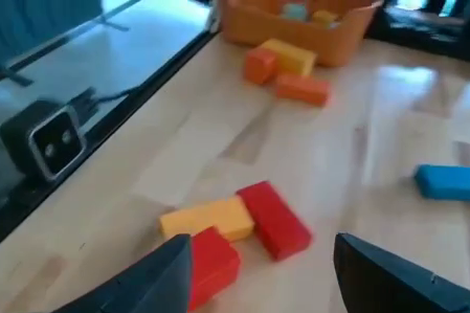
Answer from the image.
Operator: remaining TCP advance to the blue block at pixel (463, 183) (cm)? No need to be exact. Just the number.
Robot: 18
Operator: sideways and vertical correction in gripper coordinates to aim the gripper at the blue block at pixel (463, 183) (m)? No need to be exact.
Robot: 0.18 to the right, 0.04 down
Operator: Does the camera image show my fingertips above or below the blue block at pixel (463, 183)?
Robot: below
